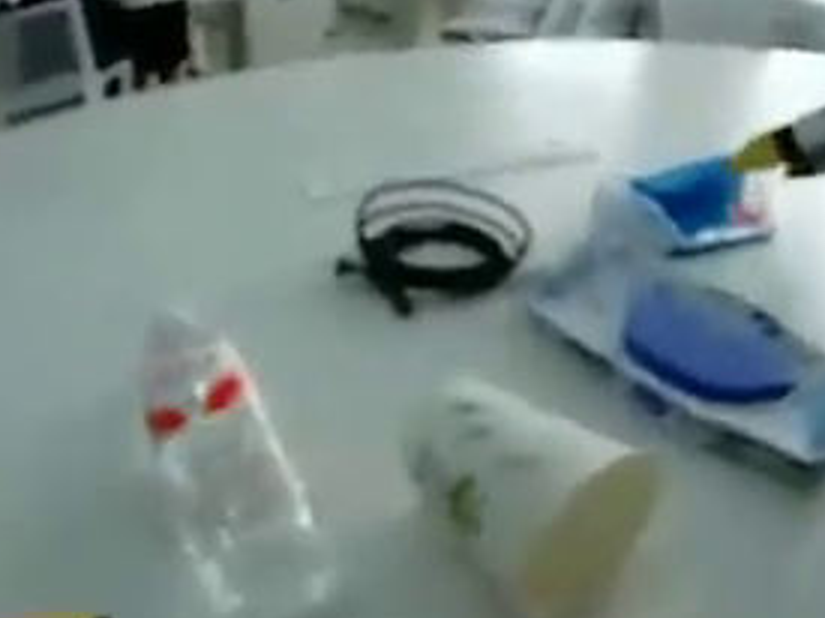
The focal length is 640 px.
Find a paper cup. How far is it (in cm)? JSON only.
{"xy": [532, 502], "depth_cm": 19.4}
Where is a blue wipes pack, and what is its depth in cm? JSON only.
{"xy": [712, 352], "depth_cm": 33.3}
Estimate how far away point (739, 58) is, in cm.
124.6
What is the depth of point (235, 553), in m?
0.198
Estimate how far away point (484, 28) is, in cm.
251.2
